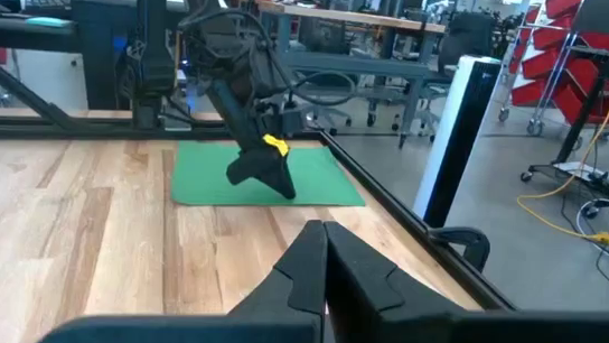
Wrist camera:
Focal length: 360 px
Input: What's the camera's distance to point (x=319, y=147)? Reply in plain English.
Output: That's 0.8 meters.
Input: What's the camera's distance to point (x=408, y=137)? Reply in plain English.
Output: That's 3.7 meters.
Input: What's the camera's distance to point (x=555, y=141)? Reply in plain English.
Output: That's 4.1 meters.
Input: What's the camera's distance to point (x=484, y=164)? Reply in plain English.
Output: That's 3.2 meters.
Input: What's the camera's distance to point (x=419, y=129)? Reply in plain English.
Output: That's 3.7 meters.
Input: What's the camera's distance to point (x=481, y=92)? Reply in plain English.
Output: That's 1.4 meters.
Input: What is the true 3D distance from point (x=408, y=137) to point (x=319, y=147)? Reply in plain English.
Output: Estimated: 3.1 meters.
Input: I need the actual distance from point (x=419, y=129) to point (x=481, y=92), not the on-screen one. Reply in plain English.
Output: Straight line: 2.4 meters.
